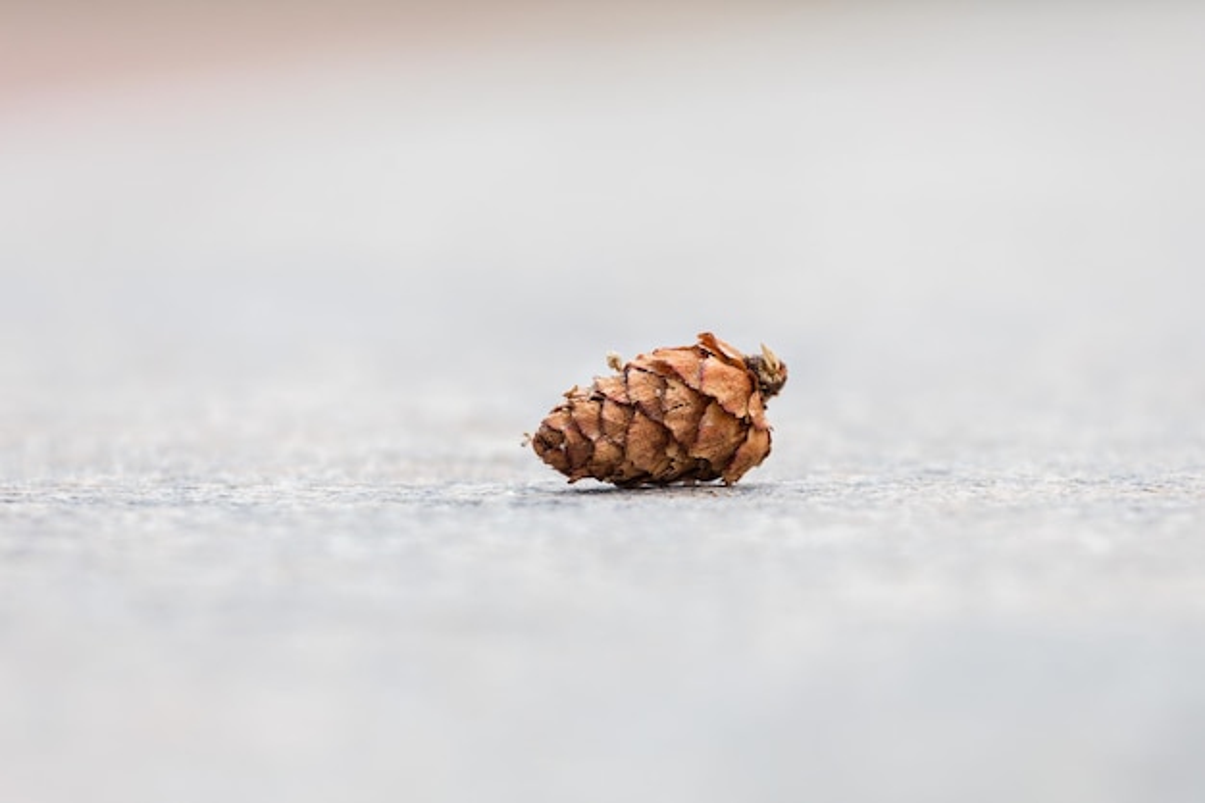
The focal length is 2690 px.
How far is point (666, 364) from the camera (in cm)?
32.2
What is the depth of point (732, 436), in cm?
32.5
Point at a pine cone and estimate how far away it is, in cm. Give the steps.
Position in the image: (666, 418)
Endpoints: (536, 447), (786, 380)
Apparent size = √((786 - 536)² + (447 - 380)²) = 259 px
True size ≈ 3.1 cm
Distance from the camera = focal length · true size / apparent size = 2690 · 3.1 / 259 = 32.2 cm
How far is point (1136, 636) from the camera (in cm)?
24.5
